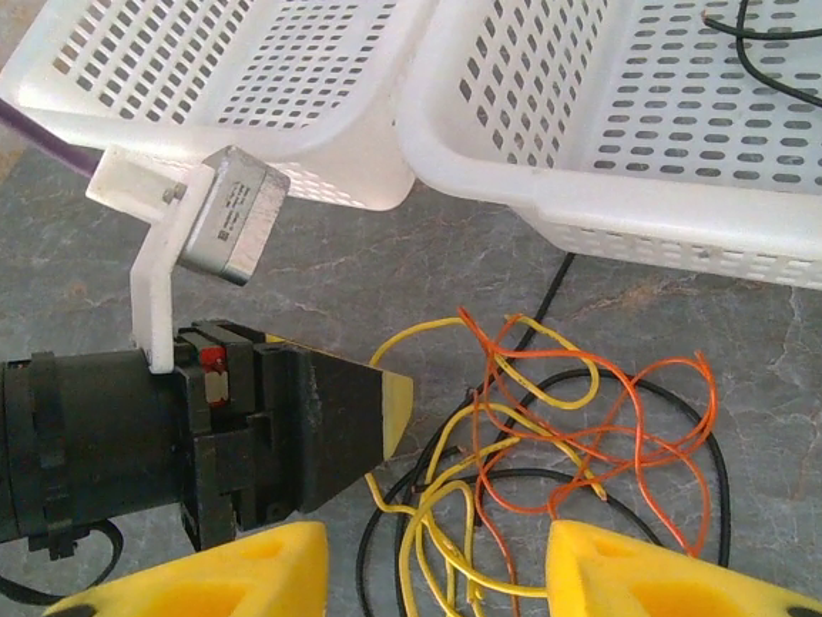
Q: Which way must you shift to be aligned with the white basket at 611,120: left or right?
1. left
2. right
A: 2
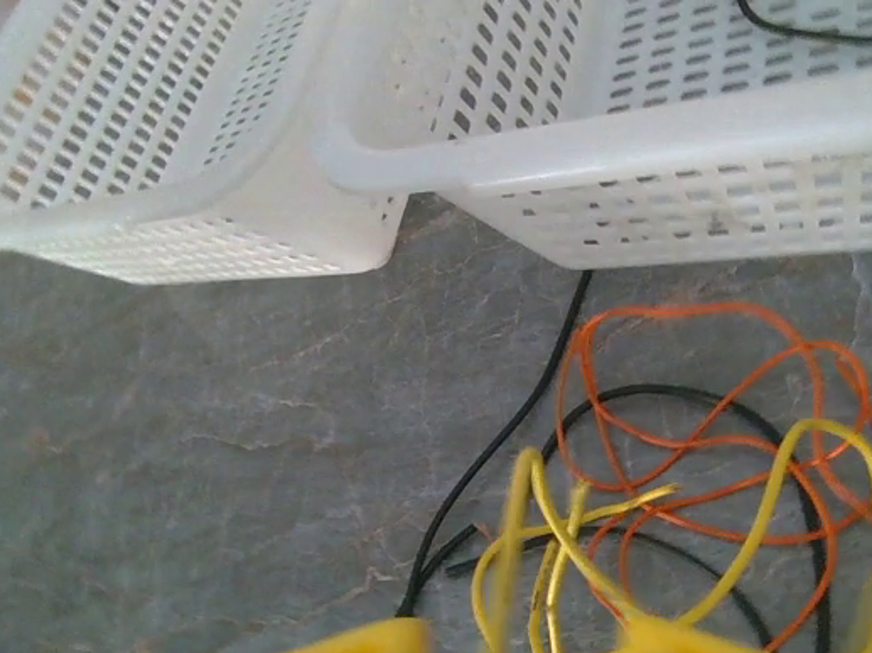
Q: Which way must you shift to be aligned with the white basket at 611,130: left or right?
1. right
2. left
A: 1
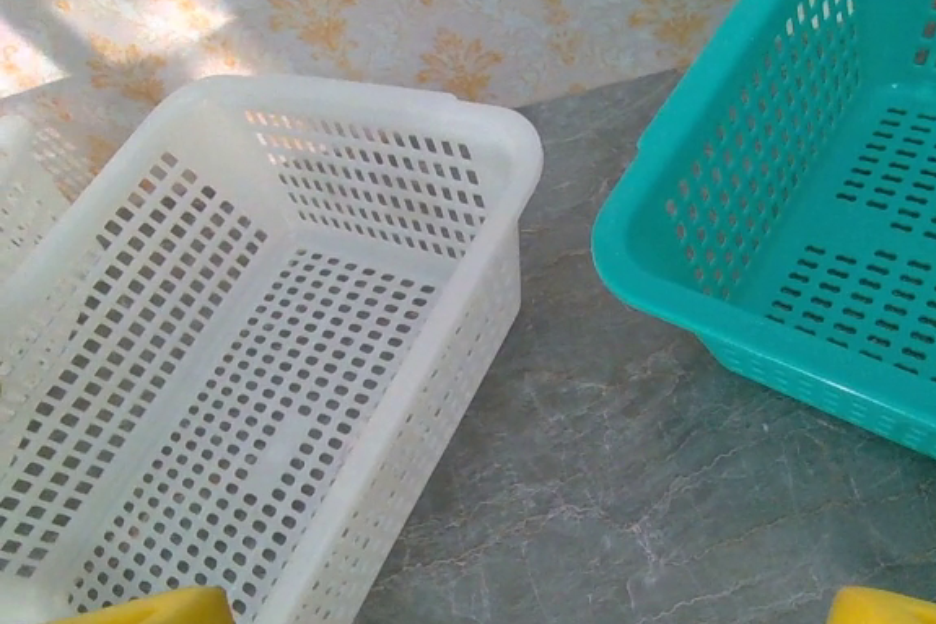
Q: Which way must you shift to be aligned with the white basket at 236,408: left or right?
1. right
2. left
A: 2
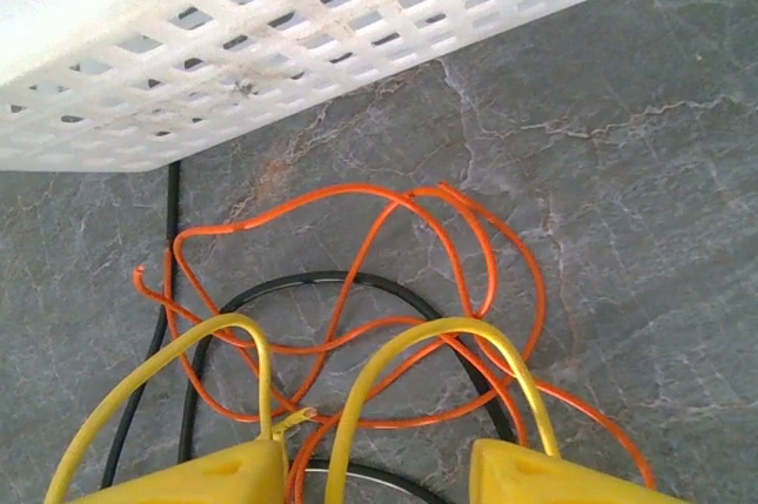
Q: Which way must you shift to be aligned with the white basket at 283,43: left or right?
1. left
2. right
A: 1
